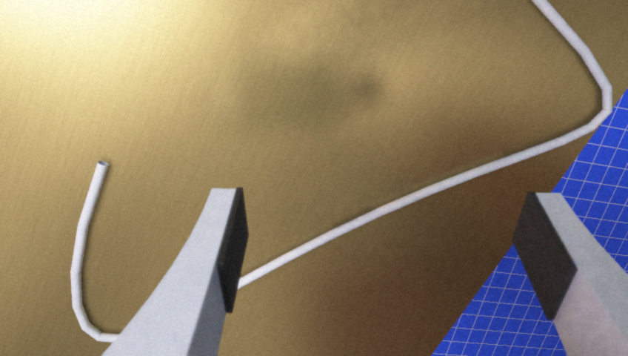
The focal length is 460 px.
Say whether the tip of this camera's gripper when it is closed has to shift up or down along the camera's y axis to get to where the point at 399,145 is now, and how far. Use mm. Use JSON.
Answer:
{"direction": "up", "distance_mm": 22}

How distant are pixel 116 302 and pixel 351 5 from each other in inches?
6.12

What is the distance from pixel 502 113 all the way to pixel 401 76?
4.6cm

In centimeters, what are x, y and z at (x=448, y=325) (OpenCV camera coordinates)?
(6.6, 7.3, 22.9)

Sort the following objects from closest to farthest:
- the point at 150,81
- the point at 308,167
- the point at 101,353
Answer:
the point at 150,81 → the point at 308,167 → the point at 101,353

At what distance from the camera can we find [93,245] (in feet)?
0.619

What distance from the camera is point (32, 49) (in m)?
0.158

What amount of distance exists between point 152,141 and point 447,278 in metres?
0.144

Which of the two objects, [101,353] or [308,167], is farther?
[101,353]

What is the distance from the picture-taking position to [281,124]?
17.9 cm

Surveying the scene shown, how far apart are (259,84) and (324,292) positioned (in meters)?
0.099

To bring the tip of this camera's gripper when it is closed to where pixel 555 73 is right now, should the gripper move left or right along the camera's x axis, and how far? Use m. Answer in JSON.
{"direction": "right", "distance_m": 0.079}

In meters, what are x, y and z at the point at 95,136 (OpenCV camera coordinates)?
(-0.081, -0.015, 0.172)

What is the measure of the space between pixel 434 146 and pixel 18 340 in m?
0.196

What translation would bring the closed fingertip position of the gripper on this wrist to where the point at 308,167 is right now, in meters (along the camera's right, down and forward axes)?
(-0.019, -0.013, 0.071)

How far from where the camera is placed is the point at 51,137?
0.170 m

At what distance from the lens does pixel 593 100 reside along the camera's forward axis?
192mm

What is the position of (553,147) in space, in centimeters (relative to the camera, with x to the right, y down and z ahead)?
(10.0, -1.3, 19.3)

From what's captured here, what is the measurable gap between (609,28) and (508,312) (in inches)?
5.35

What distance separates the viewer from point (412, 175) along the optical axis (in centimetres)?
19.4

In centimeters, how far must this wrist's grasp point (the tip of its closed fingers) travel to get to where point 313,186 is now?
7.6

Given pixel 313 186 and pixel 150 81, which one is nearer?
pixel 150 81

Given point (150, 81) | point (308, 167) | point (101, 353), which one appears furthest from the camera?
point (101, 353)

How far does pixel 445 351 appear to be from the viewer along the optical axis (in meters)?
0.236

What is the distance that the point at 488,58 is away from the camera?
0.588 feet

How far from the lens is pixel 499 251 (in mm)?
215
